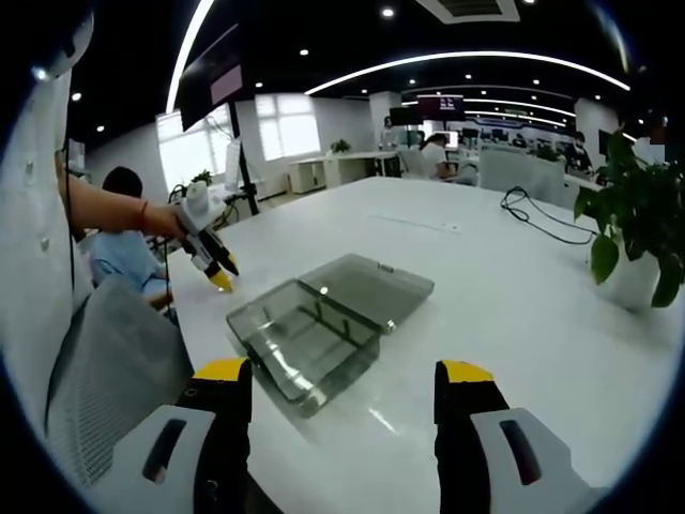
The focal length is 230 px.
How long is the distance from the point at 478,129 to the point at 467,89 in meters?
1.353

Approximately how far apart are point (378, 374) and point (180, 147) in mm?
5273

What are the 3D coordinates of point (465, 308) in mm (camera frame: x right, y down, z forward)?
(169, 65, 278)

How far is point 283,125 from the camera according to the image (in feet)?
15.352

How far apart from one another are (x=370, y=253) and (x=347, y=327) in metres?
0.223

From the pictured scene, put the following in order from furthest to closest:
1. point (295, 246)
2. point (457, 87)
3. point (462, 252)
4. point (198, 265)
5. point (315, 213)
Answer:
1. point (457, 87)
2. point (315, 213)
3. point (295, 246)
4. point (462, 252)
5. point (198, 265)

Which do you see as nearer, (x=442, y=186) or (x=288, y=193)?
(x=442, y=186)

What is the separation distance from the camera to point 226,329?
30.2 cm

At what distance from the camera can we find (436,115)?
7.031ft

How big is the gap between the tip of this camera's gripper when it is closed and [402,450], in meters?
0.109

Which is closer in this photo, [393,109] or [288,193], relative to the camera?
[393,109]

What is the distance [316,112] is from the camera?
508.1cm

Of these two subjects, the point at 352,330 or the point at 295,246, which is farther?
the point at 295,246

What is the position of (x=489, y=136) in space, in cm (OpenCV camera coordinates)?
(430.2, -368.9, 486.2)

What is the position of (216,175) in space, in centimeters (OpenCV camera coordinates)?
(-270.4, -186.3, 405.0)

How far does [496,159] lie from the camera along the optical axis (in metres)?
0.830

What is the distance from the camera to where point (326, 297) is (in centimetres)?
27.6

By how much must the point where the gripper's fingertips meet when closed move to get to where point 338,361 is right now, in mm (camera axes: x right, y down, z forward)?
(-9, 49, 111)

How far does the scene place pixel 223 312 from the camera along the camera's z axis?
339 millimetres

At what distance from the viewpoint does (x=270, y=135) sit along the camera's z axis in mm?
4568

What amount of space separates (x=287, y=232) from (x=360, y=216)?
0.219 metres

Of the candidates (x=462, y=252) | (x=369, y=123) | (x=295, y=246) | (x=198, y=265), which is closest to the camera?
(x=198, y=265)

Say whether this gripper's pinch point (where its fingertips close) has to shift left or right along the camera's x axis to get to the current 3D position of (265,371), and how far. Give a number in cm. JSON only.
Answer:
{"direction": "left", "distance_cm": 8.0}

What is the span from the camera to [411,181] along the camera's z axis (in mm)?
1101

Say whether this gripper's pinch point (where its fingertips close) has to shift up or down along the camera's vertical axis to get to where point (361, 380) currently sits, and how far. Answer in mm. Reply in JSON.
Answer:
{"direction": "down", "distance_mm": 62}

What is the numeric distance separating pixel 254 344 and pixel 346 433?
168 mm

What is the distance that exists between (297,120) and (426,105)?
152.40 inches
